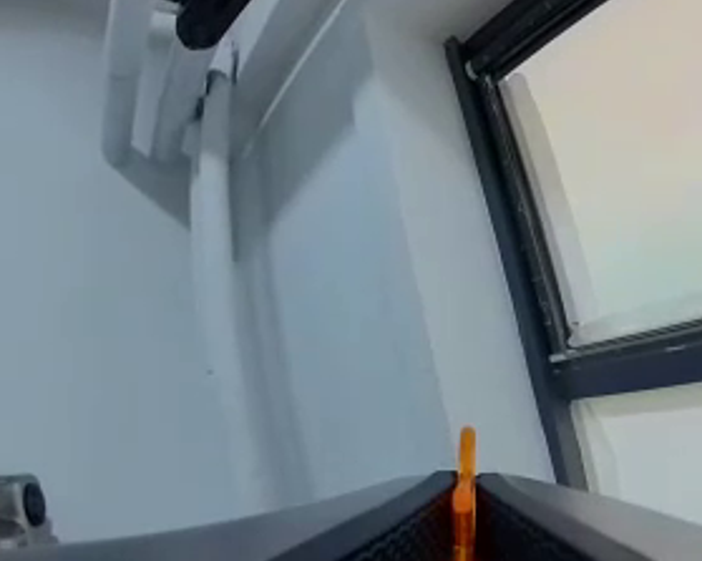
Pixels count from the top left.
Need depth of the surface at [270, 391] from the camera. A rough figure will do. It's roughly 124 centimetres from the lens.
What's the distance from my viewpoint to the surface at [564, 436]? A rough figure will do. Roughly 63 centimetres from the viewpoint.
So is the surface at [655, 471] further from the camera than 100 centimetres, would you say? nope
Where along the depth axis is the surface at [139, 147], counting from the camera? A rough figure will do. 155 centimetres from the camera.
